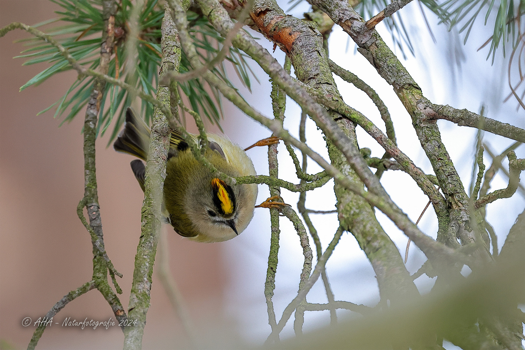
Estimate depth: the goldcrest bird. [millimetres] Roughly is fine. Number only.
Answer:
225
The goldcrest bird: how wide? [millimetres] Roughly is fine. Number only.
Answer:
47
